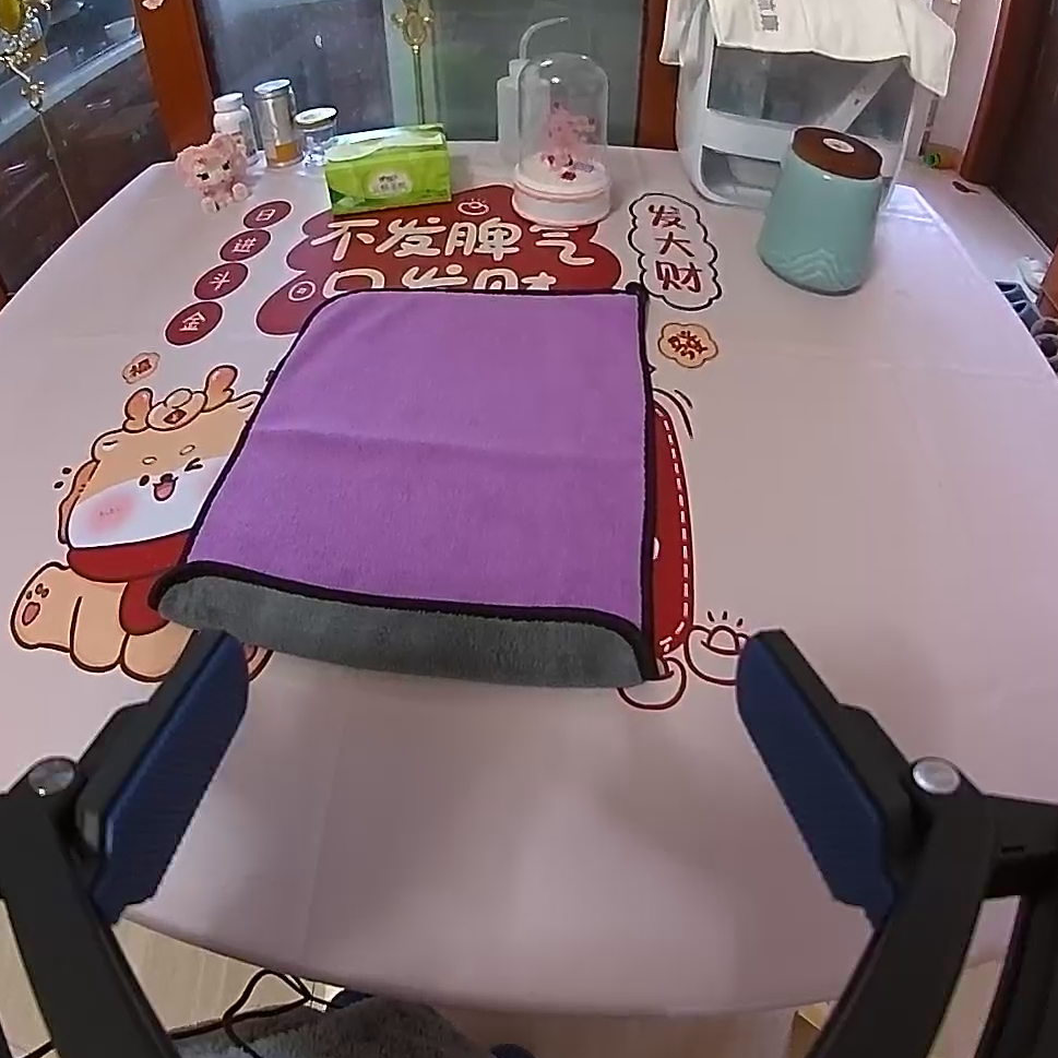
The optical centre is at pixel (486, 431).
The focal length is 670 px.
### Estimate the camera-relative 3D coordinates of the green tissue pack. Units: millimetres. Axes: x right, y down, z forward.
(-121, -296, 656)

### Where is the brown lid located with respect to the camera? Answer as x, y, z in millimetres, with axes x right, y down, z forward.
(309, -263, 496)

